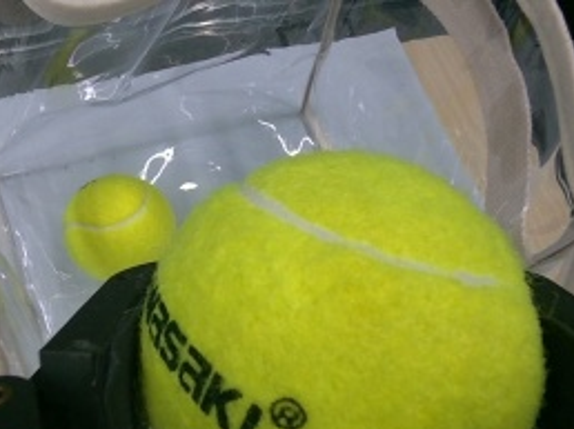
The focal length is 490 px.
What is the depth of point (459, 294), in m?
0.063
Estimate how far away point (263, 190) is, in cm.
7.4
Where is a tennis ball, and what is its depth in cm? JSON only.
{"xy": [341, 352], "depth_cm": 6.0}
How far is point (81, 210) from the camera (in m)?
0.275
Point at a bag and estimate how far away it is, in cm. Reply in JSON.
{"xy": [172, 92], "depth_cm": 37.2}
